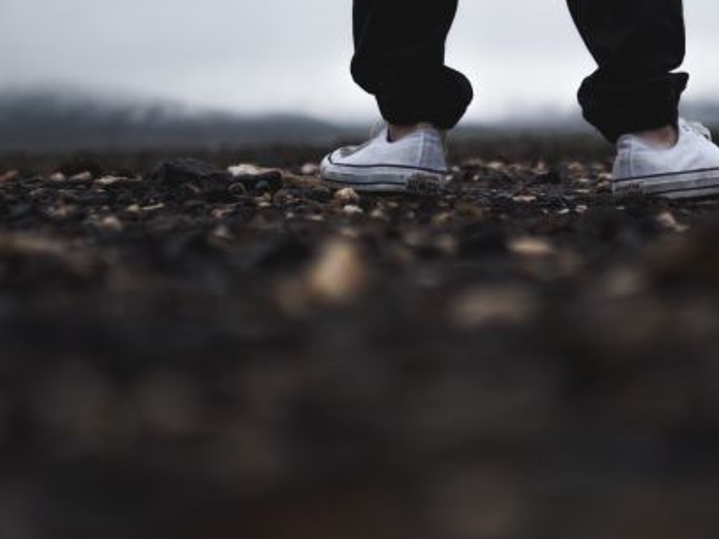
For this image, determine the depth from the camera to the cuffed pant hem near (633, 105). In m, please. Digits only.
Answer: 2.30
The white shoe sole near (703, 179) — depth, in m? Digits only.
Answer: 2.27
